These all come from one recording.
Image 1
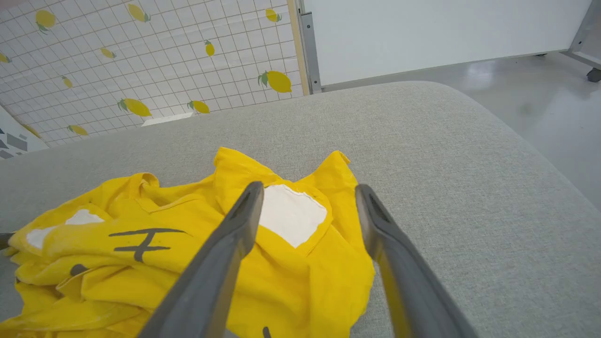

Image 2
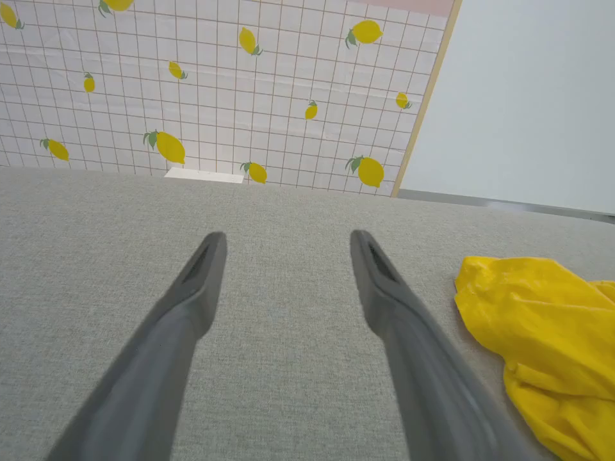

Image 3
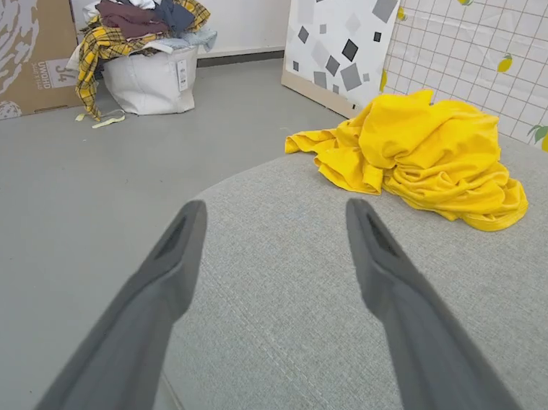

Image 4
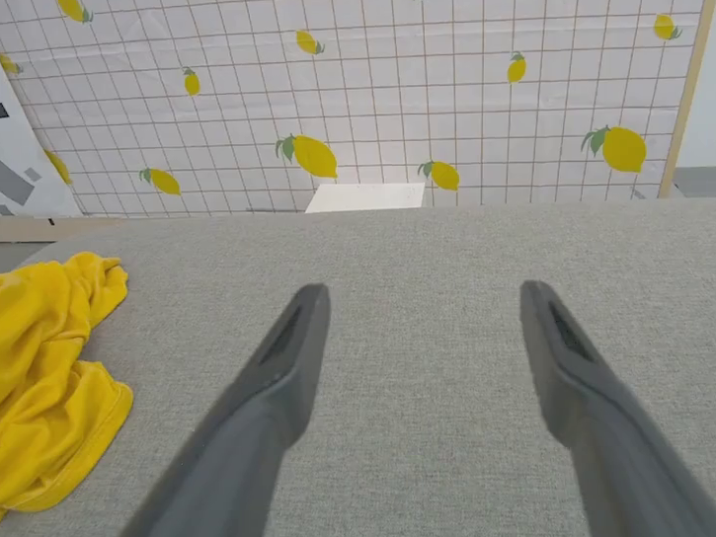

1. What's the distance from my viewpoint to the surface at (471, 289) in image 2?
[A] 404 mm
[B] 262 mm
B
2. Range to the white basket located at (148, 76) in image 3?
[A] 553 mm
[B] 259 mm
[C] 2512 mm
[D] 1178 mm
D
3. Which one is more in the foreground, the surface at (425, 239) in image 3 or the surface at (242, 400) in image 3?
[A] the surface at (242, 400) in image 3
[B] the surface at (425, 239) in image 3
A
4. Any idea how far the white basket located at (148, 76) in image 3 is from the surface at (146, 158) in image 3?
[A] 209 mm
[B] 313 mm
B
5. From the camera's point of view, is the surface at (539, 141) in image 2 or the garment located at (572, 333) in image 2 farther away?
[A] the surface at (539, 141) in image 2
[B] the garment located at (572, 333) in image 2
A
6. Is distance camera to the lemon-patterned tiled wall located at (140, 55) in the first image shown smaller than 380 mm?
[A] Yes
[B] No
B
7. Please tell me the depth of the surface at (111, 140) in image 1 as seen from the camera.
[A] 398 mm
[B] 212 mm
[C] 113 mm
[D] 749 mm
A
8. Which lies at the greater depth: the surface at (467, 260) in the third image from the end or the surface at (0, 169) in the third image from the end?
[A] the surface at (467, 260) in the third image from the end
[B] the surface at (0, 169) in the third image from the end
B
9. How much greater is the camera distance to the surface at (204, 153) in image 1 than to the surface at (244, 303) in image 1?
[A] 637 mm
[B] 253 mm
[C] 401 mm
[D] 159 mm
D
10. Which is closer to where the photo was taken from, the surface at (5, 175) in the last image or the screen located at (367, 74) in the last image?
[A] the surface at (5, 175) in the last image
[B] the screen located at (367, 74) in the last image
B
